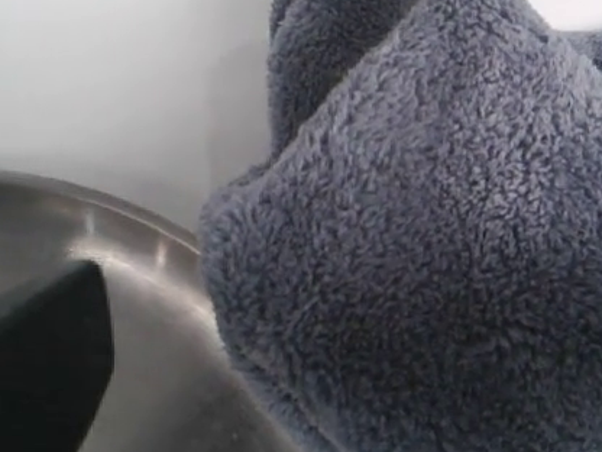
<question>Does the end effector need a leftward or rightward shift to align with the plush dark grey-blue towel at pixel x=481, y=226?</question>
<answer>Right</answer>
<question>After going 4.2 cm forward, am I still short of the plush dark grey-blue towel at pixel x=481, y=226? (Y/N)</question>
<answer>N</answer>
